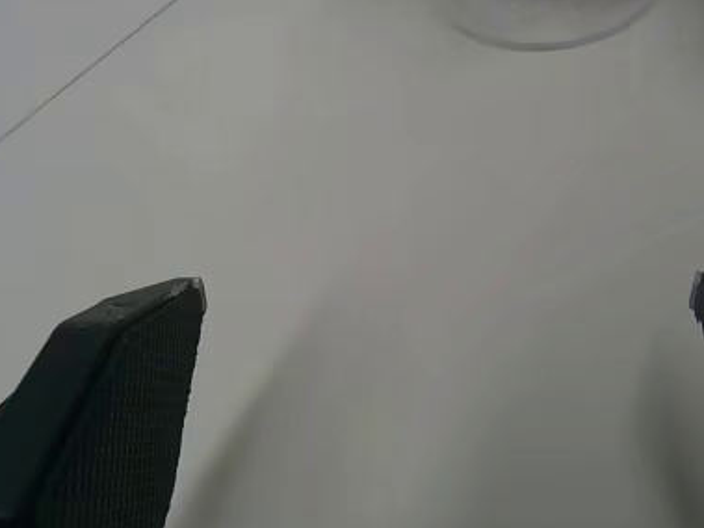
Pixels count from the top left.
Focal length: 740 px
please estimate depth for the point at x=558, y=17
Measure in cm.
about 20.5cm
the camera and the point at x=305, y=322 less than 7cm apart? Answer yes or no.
no
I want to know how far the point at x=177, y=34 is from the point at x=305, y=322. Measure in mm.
about 140mm
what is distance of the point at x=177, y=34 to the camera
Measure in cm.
about 25.0cm
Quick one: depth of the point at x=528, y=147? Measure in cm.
about 17.5cm
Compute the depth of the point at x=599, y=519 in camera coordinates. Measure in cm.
about 11.4cm
